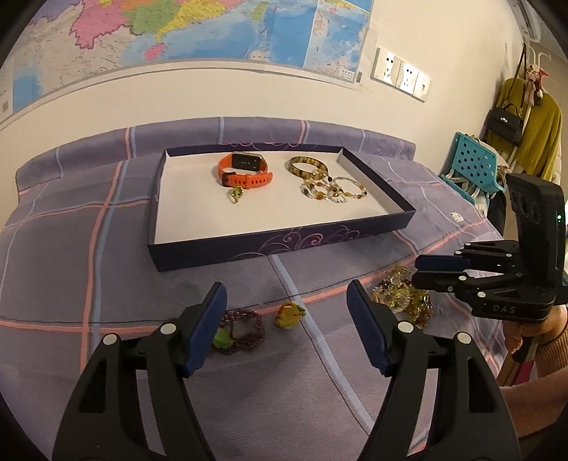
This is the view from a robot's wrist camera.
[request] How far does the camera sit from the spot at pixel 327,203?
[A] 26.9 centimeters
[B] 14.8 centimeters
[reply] A
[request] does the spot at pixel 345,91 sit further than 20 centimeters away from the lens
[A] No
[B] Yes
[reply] B
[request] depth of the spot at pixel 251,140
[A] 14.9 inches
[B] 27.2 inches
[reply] A
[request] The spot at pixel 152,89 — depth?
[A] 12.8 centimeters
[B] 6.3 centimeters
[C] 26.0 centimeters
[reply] C
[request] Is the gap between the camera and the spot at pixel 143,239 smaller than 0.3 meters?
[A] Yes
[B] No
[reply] A
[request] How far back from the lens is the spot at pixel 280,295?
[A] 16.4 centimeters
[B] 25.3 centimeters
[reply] A
